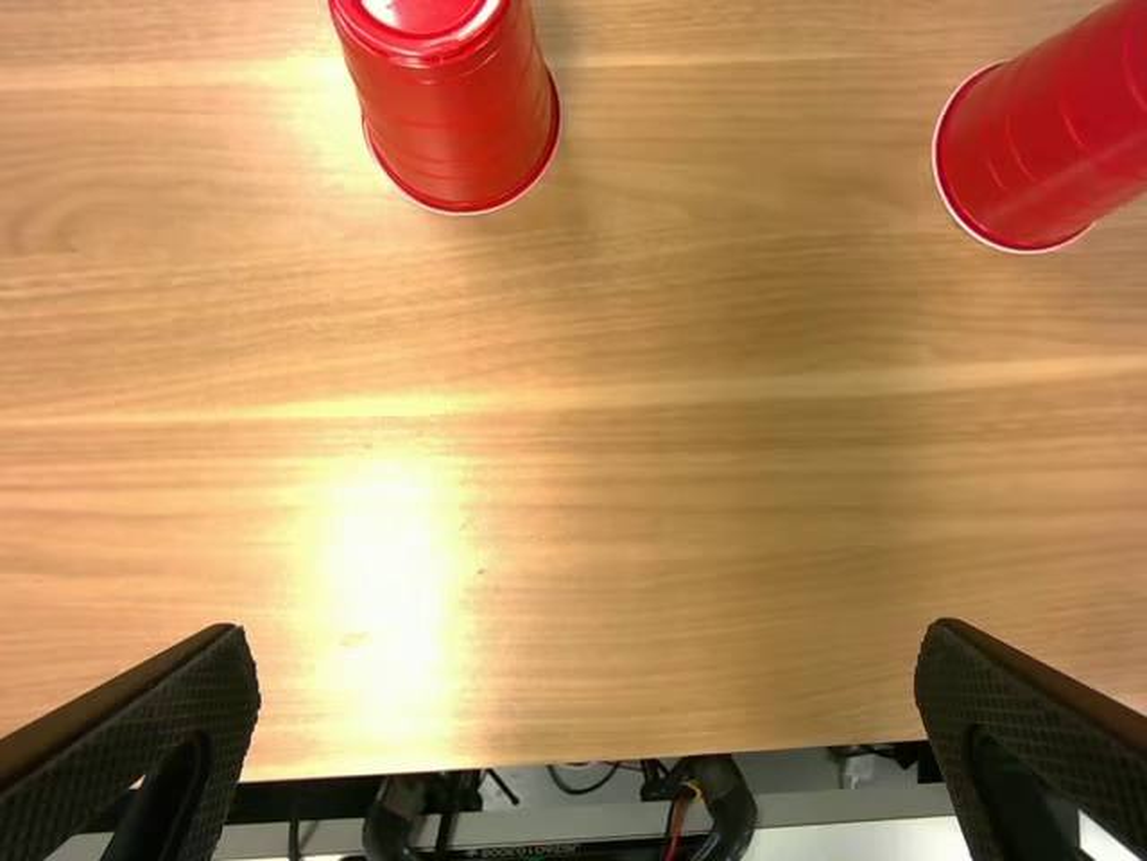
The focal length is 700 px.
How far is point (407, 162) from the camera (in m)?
0.304
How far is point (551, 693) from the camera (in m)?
0.343
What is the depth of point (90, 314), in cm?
33.2
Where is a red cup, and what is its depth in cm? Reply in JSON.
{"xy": [1042, 135], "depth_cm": 29.0}
